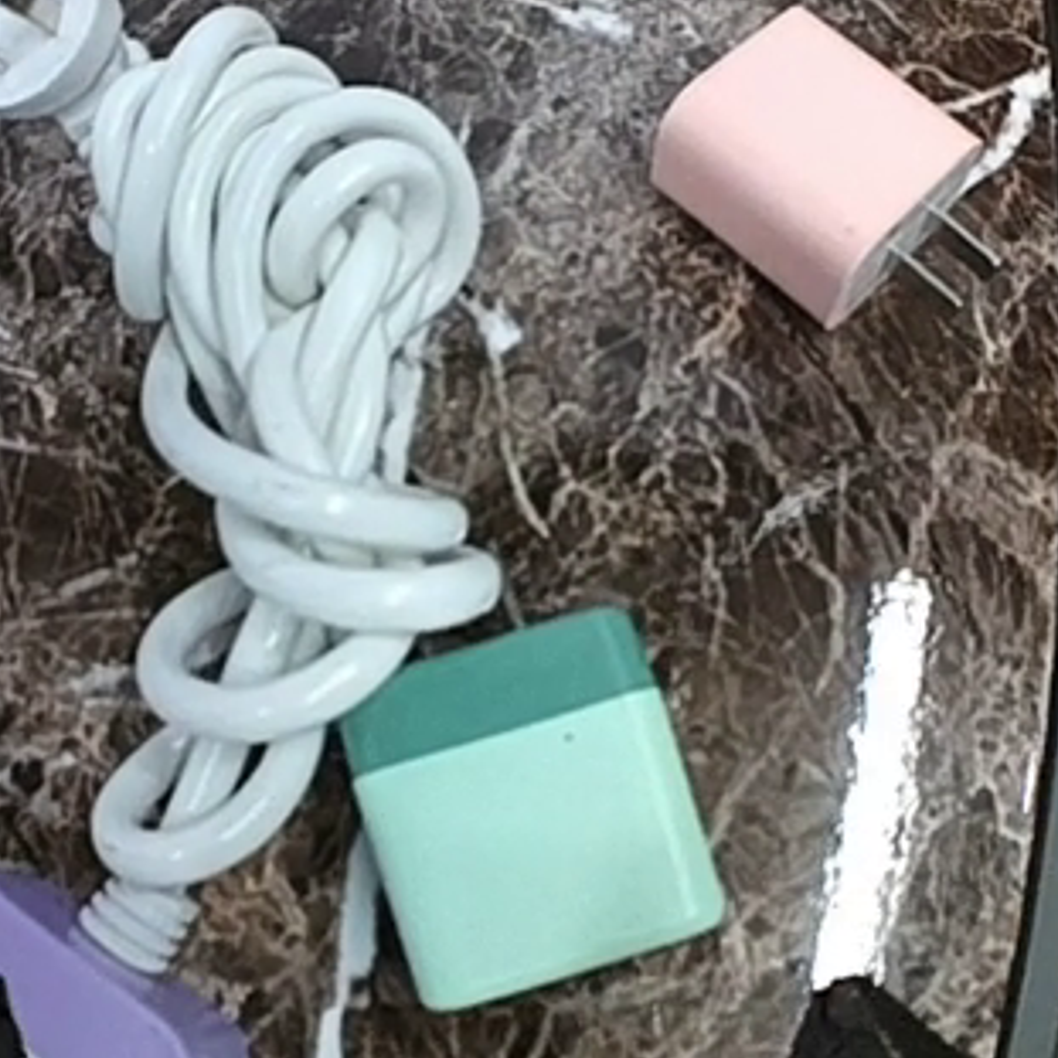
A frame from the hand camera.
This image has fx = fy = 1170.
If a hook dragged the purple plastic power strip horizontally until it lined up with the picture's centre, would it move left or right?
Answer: Right.
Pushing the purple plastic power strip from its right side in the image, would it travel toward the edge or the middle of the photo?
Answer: The edge.
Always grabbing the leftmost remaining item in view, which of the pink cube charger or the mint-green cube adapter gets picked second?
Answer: The pink cube charger.
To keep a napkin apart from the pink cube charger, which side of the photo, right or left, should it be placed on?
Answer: Left.
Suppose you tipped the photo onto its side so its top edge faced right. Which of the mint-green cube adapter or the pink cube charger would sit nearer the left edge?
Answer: The mint-green cube adapter.
